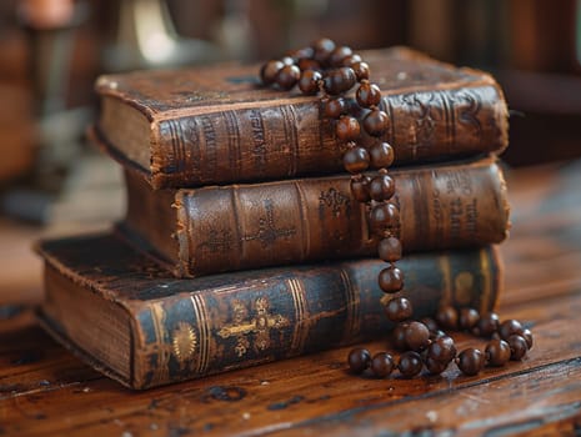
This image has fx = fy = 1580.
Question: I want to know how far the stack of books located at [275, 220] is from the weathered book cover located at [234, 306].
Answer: 0.042 m.

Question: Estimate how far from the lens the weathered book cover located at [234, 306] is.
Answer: 0.666 m.

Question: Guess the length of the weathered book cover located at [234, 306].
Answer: 0.197 m.

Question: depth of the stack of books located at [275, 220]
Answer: 0.679 m.

